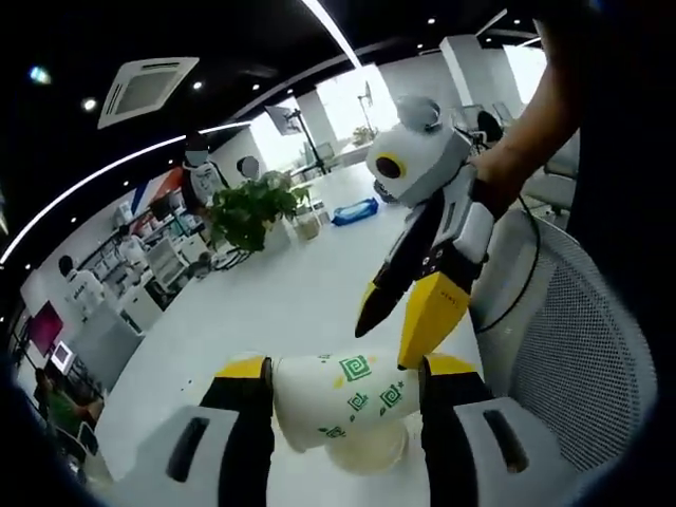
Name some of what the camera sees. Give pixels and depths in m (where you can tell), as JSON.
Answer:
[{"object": "blue pack", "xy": [352, 211], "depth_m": 0.791}, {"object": "white table", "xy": [285, 306], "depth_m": 0.515}, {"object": "upright cup", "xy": [368, 452]}, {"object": "white paper cup", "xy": [338, 396], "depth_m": 0.095}, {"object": "potted plant", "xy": [245, 211], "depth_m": 0.659}]

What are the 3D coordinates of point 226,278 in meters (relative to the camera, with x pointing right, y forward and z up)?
(-0.470, 0.808, -0.104)

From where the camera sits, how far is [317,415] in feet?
0.290

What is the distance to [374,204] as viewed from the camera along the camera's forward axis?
0.770m

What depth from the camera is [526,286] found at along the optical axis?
0.700 ft

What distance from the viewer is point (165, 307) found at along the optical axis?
219.6cm

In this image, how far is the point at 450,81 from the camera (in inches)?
144.55

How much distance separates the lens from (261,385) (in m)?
0.079

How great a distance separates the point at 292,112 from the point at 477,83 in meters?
3.781

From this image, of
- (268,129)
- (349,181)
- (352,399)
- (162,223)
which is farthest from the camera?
(268,129)

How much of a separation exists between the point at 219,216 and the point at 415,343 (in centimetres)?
74.3

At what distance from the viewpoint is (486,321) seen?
0.916ft

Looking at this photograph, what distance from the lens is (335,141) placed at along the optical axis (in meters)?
5.238

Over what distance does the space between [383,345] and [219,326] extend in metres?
0.470

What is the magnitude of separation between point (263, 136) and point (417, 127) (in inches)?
247.38

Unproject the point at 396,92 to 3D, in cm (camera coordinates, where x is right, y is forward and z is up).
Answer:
(127.5, 422.7, 382.3)

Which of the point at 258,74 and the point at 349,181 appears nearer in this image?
the point at 349,181

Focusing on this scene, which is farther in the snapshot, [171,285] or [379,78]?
[379,78]
